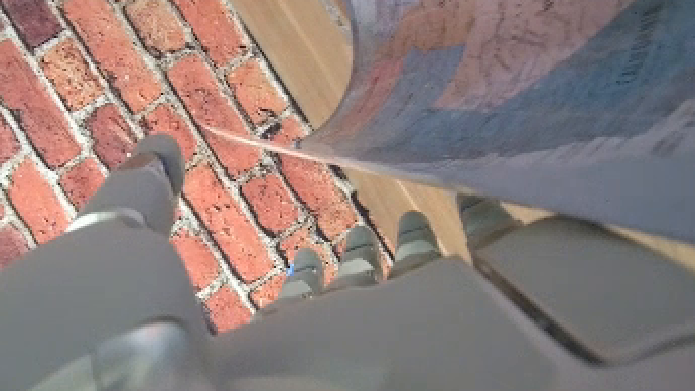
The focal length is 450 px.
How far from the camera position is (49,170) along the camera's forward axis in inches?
22.17

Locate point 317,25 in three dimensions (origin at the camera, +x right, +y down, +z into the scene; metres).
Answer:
(-0.034, -0.160, 0.457)

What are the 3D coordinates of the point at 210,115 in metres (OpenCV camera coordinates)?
(-0.204, -0.107, 0.629)

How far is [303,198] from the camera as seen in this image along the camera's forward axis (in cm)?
67.1

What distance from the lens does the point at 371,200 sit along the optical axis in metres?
0.66

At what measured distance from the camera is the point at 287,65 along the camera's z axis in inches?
23.64

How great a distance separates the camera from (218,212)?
634 mm

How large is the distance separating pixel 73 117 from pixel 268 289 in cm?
36.4

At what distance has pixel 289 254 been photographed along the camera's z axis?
2.186ft

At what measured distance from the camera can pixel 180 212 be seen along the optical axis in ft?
2.03

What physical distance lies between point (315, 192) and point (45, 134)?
1.307 feet

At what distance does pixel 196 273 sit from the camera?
0.62 meters

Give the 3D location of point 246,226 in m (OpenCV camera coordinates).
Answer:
(-0.152, 0.043, 0.646)

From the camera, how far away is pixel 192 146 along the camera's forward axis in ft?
2.04
